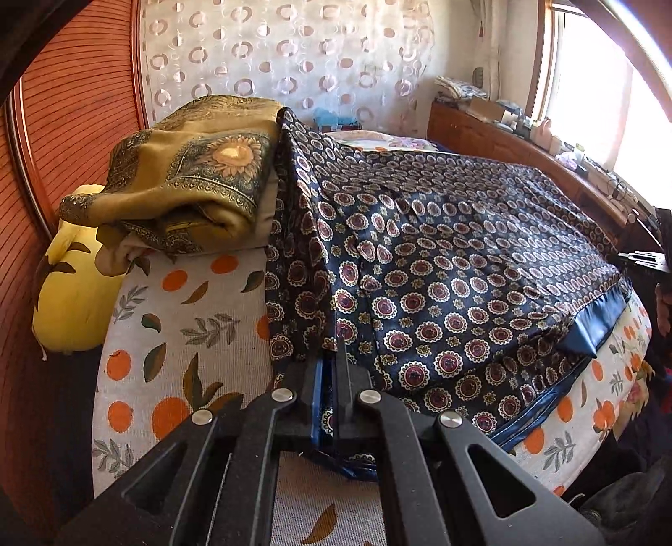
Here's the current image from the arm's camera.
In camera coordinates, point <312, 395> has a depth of eight centimetres.
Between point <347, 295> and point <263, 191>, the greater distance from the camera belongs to point <263, 191>.
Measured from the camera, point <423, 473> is four centimetres away.
